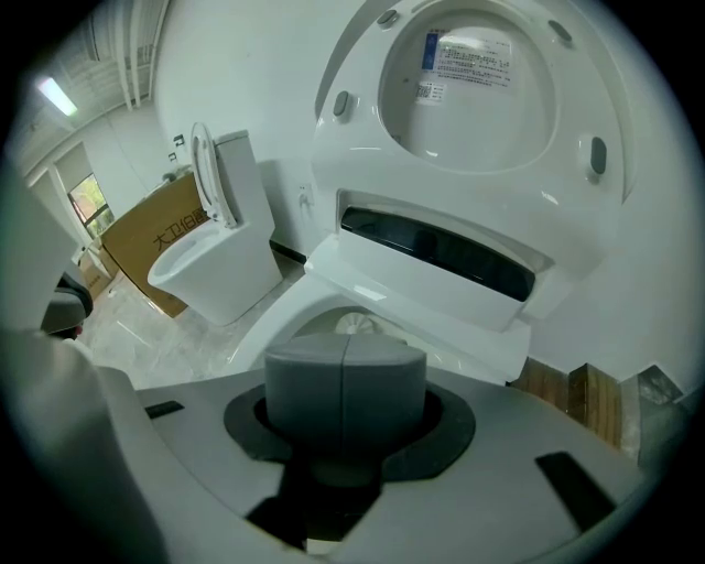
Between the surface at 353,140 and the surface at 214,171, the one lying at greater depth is the surface at 214,171.
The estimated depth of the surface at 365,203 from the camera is 24.7 centimetres.
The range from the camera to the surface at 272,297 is 82.4 centimetres.
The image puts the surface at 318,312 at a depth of 31.2 centimetres.
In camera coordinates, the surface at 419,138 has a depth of 19.9 centimetres.
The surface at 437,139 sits 18.5 centimetres from the camera.
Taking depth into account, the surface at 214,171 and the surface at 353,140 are 53.2 centimetres apart.
